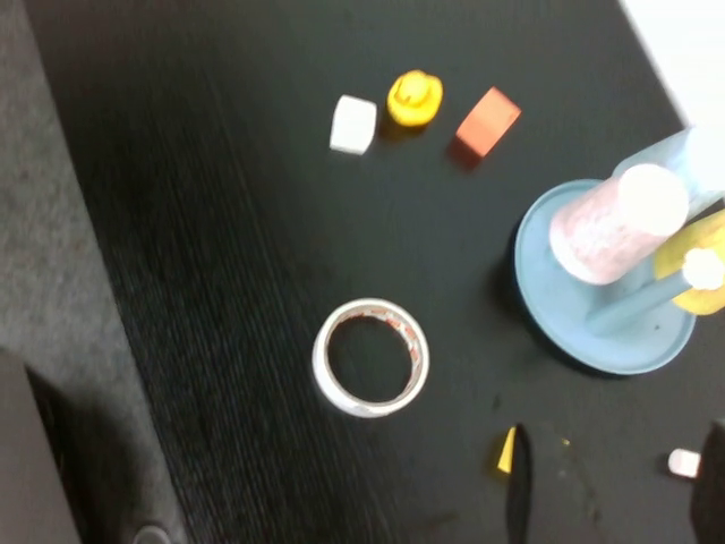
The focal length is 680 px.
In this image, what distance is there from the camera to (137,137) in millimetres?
566

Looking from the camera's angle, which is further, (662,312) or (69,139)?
(662,312)

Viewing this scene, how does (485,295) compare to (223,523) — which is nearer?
(223,523)

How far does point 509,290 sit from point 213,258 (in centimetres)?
26.3

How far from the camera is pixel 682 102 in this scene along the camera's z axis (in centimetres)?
77.4

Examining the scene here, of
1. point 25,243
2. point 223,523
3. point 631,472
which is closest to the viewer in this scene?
point 223,523

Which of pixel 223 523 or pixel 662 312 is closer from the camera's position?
pixel 223 523

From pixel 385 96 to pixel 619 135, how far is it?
257mm

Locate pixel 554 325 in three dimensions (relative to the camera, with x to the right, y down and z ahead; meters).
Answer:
(0.179, 0.042, 0.613)

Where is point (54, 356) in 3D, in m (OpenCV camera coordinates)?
(-0.558, 0.144, 1.289)

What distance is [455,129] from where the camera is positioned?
661 mm

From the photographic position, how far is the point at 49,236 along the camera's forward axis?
135.6 cm

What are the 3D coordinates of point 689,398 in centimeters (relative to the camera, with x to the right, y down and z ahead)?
(30.9, 11.0, 63.5)

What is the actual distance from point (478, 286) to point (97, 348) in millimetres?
928

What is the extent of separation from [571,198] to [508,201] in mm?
65

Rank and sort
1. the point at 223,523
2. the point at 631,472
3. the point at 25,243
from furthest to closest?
the point at 25,243 → the point at 631,472 → the point at 223,523

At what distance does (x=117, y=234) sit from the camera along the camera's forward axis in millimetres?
535

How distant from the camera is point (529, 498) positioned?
0.305 ft

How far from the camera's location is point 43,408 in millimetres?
1255

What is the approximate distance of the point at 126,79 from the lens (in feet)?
1.904

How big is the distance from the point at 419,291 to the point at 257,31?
0.928ft

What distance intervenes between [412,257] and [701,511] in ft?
1.606

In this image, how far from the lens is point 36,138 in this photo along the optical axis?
1.410m
